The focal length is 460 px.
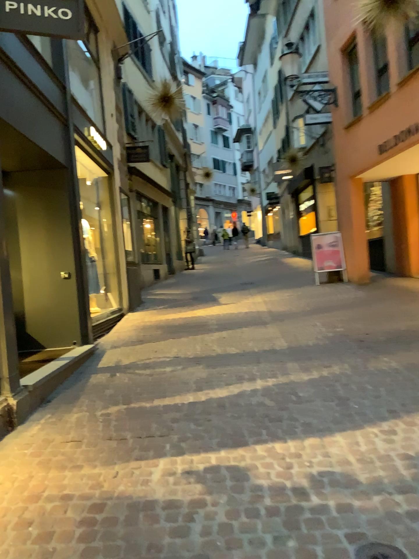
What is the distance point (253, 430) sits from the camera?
3.10 meters

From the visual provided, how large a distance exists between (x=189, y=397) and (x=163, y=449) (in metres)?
0.96

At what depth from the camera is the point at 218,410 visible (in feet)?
11.5

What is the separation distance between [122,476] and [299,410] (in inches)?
54.9

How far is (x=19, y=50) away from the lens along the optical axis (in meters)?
4.30

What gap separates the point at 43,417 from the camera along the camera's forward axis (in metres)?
3.57

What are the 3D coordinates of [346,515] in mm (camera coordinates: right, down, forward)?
(630, 1100, 2098)

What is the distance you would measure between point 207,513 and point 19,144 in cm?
395

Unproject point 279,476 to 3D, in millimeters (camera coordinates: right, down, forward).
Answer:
(381, 1090, 2482)

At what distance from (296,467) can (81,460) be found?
4.25 feet

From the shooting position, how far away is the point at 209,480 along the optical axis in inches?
97.9

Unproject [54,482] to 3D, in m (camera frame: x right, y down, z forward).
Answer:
(-0.86, 1.17, 2.57)

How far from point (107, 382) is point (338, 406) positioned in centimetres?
216

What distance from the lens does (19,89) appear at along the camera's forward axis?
4.25 m

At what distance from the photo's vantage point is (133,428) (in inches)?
129

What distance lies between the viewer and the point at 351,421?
309 cm

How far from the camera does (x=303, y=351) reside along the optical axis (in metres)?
5.00
